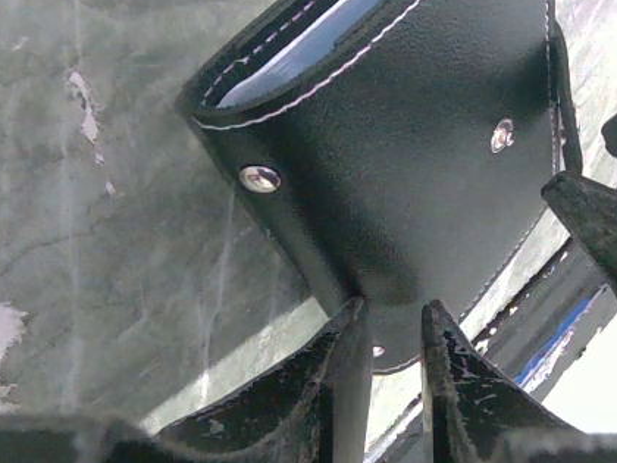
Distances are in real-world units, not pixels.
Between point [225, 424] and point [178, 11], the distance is 6 centimetres.
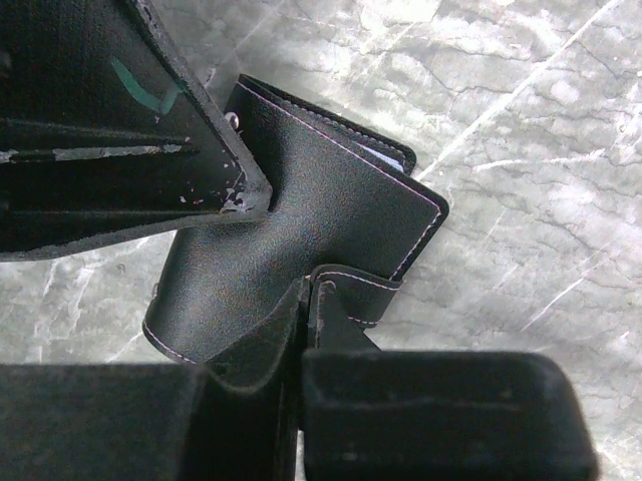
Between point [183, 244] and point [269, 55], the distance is 7 centimetres.
